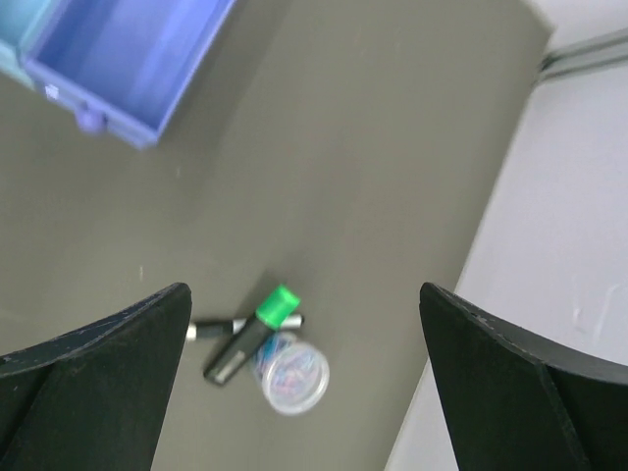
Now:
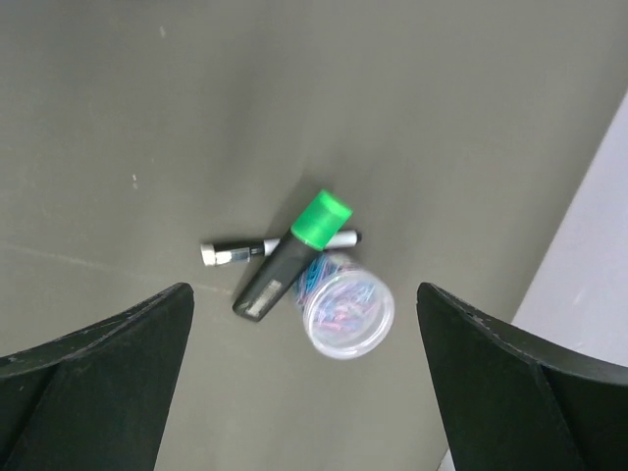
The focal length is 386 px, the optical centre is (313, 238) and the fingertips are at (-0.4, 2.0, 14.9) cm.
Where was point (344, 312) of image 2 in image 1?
[292, 378]
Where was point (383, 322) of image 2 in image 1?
[320, 384]
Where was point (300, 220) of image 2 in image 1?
[263, 305]
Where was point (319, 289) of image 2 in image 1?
[274, 359]
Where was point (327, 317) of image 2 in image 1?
[279, 381]
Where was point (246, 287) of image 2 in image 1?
[216, 357]
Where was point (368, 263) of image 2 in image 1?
[310, 339]
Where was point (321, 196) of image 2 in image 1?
[279, 288]
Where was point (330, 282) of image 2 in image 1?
[282, 353]
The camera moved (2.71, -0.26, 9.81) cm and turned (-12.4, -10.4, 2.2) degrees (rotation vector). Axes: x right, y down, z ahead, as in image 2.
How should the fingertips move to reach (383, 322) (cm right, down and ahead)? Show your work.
In image 1: (320, 384)
Lens distortion: small
Corrected for the turn = (320, 384) rotated by (12.4, 10.4, -2.2) degrees = (393, 295)
Disparity in y = 295 − 322 = -27 px
Pixels from centre = 295 − 238 = 57 px
Depth = (focal length × move down − pixels from centre × move ahead) / disparity = (386 × (-0.26) − 57 × 9.81) / (-27) = (-100.36 − 559.17) / (-27) = -659.53 / (-27) = 24.4 cm
Right of the camera = (x − centre x) × depth / focal length = (383 − 313) × 24.4 / 386 = 4.4 cm
Down from the camera = (y − centre y) × depth / focal length = (322 − 238) × 24.4 / 386 = 5.3 cm
Offset = (right, down, depth) − fingertips = (4.4, 5.3, 24.4) − (-0.4, 2.0, 14.9) = (4.8, 3.3, 9.5) cm
Between the fingers? no
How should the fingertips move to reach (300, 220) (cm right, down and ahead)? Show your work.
In image 1: (263, 305)
Lens distortion: small
Corrected for the turn = (263, 305) rotated by (12.4, 10.4, -2.2) degrees = (335, 221)
Disparity in x = 335 − 300 = 35 px
Pixels from centre = 335 − 313 = 22 px
Depth = (focal length × move right − pixels from centre × move ahead) / disparity = (386 × 2.71 − 22 × 9.81) / 35 = (1046.06 − 215.82) / 35 = 830.24 / 35 = 23.7 cm
Right of the camera = (x − centre x) × depth / focal length = (300 − 313) × 23.7 / 386 = -0.8 cm
Down from the camera = (y − centre y) × depth / focal length = (220 − 238) × 23.7 / 386 = -1.1 cm
Offset = (right, down, depth) − fingertips = (-0.8, -1.1, 23.7) − (-0.4, 2.0, 14.9) = (-0.4, -3.1, 8.8) cm
Between the fingers? no
